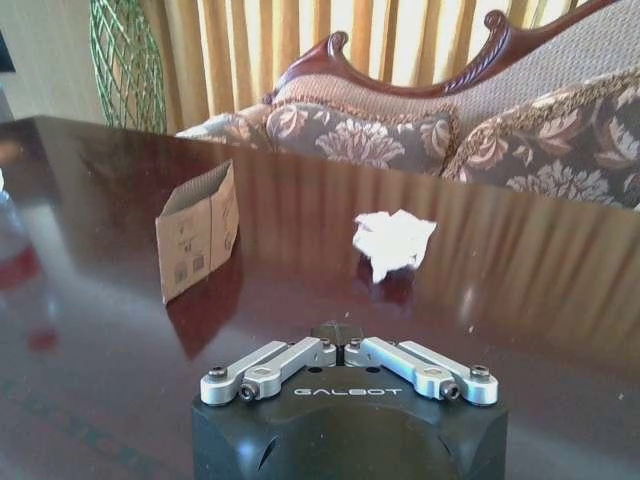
The real-world distance between the point at [311, 44] and the scrap located at [394, 241] is approximately 207.6 cm.
The segment joining the point at [621, 142] and the point at [35, 91] has a length of 274.6 cm.
The estimated distance from the point at [142, 103] to the point at [54, 285] is 202.5 cm.
The point at [142, 103] lies at roughly 200.5 cm from the camera.
Out of the scrap located at [394, 241] and the point at [621, 142], closest to the camera is the scrap located at [394, 241].
The estimated depth of the point at [311, 44] from the camera is 208.1 cm.
The estimated depth of the point at [54, 285] from the camera is 26.4 cm.
